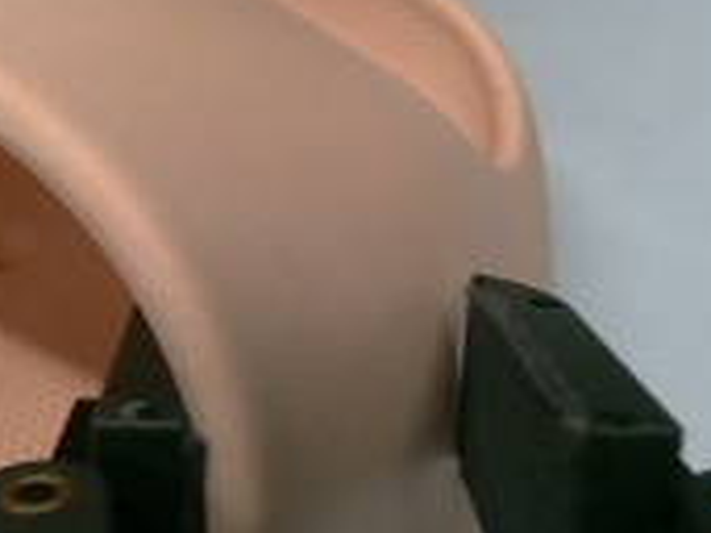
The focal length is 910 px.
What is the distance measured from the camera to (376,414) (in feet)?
0.28

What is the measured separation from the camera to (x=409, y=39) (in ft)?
0.59

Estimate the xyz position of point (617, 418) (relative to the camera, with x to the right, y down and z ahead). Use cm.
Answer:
(2.0, 1.2, 7.1)

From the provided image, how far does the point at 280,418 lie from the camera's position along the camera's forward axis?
70 mm

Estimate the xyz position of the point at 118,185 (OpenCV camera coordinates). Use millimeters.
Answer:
(-17, -6, 64)

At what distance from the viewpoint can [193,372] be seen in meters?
0.07

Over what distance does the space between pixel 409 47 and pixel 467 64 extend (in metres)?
0.01

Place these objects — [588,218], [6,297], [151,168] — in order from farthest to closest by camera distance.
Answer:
[588,218] > [6,297] > [151,168]

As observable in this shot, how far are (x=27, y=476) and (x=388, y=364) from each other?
0.04 metres

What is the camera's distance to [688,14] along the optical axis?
0.25 metres

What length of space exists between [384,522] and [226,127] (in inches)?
1.58

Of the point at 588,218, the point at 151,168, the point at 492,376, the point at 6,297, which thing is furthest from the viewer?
the point at 588,218

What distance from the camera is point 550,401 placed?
0.241ft

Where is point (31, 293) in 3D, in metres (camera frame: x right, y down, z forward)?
(-0.054, 0.005, 0.145)

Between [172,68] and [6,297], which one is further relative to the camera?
[6,297]

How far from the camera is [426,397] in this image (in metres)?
0.09

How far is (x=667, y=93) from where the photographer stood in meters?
0.23

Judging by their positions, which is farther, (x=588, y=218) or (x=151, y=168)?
(x=588, y=218)

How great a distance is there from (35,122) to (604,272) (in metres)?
0.14

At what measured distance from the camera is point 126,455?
0.07 m

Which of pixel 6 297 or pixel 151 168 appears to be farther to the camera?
pixel 6 297

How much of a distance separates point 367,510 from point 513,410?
0.052 feet
